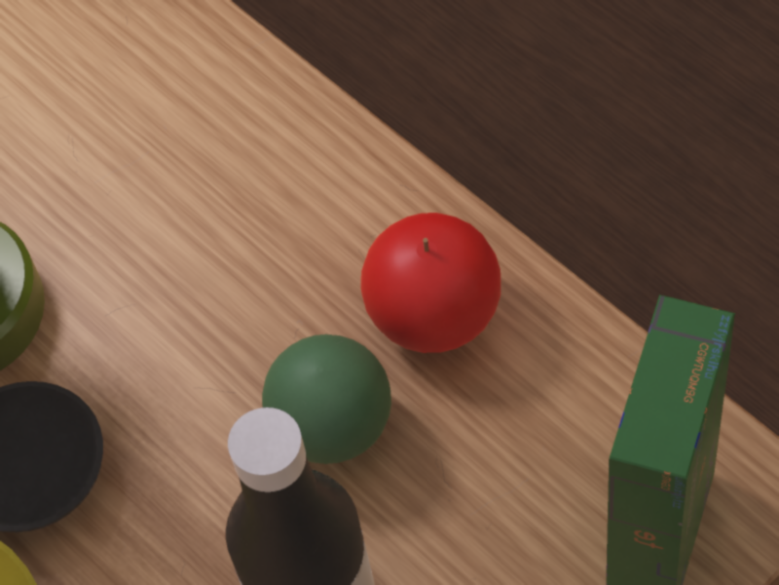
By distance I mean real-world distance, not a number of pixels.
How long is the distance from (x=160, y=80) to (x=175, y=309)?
15.4 centimetres

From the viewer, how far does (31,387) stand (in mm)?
1110

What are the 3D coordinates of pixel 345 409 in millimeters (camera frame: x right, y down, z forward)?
(-22, 59, 1051)

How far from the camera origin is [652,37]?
6.470 feet

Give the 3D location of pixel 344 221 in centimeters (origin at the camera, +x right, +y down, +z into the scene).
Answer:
(-2.5, -3.9, 117.3)

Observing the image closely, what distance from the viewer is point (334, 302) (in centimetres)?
114.8

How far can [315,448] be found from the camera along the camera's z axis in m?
1.060

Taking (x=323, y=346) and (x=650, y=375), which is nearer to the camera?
(x=650, y=375)

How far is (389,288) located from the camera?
3.546 feet

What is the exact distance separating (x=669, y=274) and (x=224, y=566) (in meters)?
0.853

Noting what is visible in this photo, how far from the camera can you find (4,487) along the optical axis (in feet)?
3.627

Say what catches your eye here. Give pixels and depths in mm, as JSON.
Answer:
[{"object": "box", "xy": [667, 445], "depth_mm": 901}, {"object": "ball", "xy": [330, 395], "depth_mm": 1049}]

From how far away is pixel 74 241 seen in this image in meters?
1.181

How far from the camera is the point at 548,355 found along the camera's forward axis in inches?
44.16

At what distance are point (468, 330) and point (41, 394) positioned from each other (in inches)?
9.03

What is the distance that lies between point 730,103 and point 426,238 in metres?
0.918

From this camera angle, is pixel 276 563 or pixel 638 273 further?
pixel 638 273
